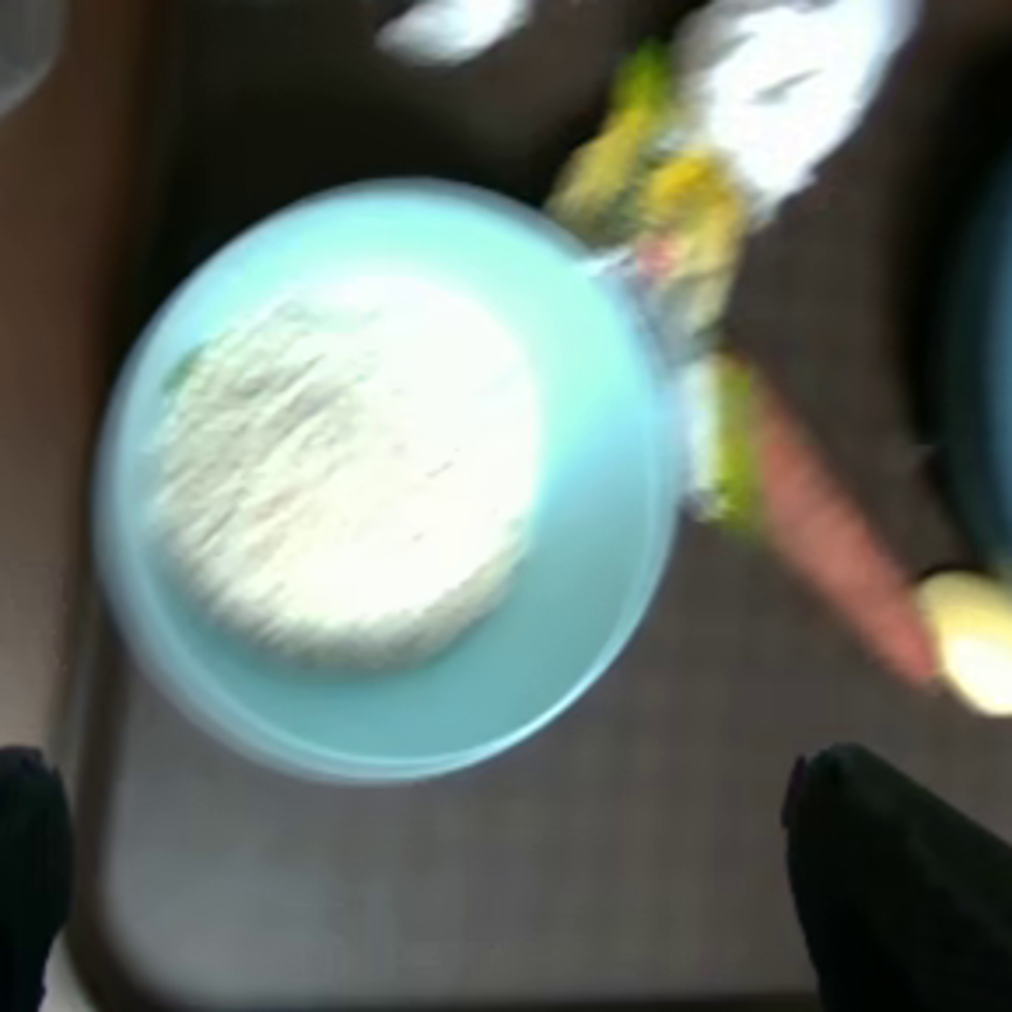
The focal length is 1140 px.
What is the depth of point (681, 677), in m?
0.304
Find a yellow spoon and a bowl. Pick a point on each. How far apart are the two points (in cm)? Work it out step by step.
Yellow spoon: at (999, 677), depth ≈ 32.2 cm
Bowl: at (337, 723), depth ≈ 24.3 cm
Offset in the image plane ≈ 18.3 cm
Depth offset = 32.2 - 24.3 = 7.9 cm
Total distance = √(offset in the image plane² + depth offset²) = √(18.3² + 7.9²) = 19.9 cm
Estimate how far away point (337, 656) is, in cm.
26.0
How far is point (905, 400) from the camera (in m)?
0.328
